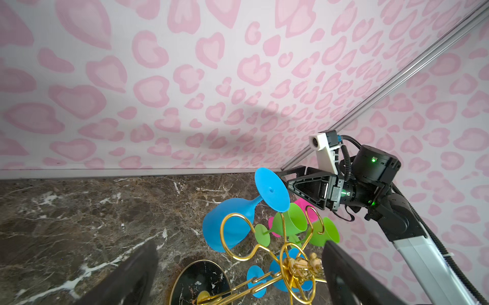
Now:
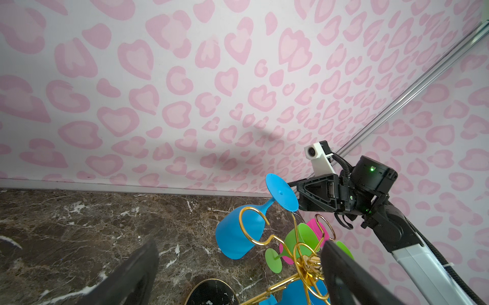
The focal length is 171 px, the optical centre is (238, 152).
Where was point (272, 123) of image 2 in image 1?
[265, 99]
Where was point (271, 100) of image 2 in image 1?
[265, 72]
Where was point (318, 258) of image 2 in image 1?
[305, 263]
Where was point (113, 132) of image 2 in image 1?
[76, 114]
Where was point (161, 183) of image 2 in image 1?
[145, 164]
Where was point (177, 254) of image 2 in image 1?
[165, 238]
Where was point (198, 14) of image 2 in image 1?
out of view
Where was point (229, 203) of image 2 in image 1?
[219, 182]
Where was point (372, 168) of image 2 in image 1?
[374, 159]
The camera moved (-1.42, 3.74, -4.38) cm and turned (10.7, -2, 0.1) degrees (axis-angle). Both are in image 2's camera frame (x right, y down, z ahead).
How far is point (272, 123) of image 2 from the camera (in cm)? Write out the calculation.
Match in image 1: (265, 99)
Lens distortion: small
Without the rotation = (265, 99) rotated by (-10.7, 2, -0.1) degrees = (270, 132)
Parallax in y = 132 - 123 = 9 px, too small to triangulate
Depth ≈ 55.8 cm
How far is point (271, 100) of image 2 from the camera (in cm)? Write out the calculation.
Match in image 1: (265, 72)
Lens distortion: small, but non-square pixels can throw off triangulation
Depth ≈ 49.3 cm
